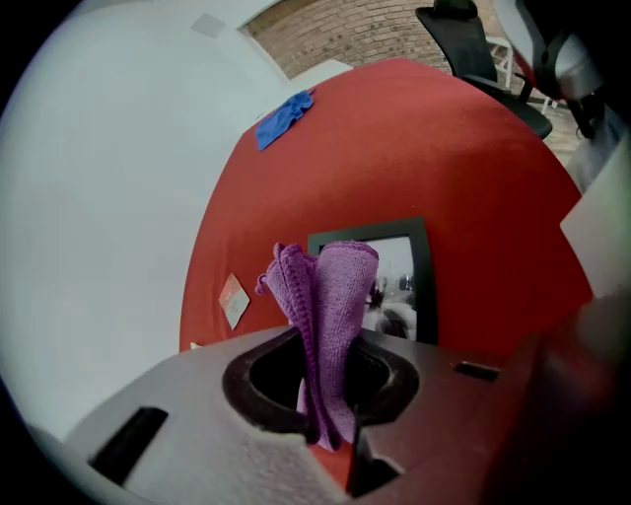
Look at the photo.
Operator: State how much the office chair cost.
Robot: Can't tell from the photo.
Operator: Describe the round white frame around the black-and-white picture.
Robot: The frame around the picture is actually dark and rectangular, not round and white.
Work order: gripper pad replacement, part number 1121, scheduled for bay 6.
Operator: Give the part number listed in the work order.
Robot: The part number listed is 1121.
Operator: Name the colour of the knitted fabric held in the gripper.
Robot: Purple
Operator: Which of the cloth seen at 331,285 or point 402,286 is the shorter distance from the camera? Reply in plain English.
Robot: In the depth comparison of the cloth seen at 331,285 and point 402,286, the closer one is the cloth seen at 331,285.
